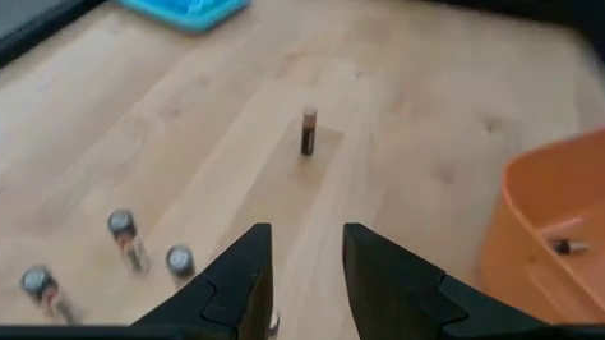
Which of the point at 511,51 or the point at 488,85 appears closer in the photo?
the point at 488,85

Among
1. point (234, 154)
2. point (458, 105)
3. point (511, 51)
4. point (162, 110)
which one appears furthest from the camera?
point (511, 51)

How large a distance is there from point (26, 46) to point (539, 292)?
49.6cm

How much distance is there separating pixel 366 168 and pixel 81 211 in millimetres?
219

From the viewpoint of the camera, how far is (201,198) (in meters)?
0.302

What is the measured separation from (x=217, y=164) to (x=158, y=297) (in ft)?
0.382

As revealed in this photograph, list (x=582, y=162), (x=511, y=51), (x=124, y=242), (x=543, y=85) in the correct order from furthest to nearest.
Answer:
1. (x=511, y=51)
2. (x=543, y=85)
3. (x=582, y=162)
4. (x=124, y=242)

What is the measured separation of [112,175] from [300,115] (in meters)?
0.168

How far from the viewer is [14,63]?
402mm

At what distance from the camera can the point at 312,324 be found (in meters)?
0.245

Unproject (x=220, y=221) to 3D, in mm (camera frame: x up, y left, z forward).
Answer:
(-37, 59, 290)

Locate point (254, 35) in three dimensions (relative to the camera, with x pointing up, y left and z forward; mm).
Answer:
(152, 55, 465)

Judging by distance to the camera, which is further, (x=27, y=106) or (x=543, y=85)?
(x=543, y=85)

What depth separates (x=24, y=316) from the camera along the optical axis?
231mm

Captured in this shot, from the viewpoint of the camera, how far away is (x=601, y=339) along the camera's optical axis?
0.037m

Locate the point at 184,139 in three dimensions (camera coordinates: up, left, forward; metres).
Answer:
(0.025, 0.100, 0.344)

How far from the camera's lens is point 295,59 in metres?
0.437

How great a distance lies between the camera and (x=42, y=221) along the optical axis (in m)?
0.277

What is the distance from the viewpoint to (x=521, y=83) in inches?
17.03

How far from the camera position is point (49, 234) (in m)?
0.271

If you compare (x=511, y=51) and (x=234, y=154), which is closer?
(x=234, y=154)

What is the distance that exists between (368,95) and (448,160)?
101mm

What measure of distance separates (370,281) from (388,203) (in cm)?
23.1
